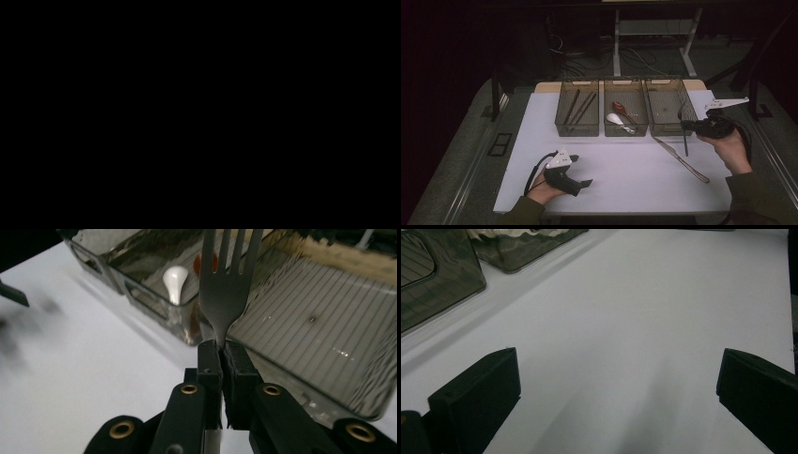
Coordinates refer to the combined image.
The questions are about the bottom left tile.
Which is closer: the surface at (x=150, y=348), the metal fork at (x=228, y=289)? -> The metal fork at (x=228, y=289).
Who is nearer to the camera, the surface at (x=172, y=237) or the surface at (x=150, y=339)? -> The surface at (x=150, y=339).
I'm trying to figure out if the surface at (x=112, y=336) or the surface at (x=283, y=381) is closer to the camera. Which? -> The surface at (x=283, y=381).
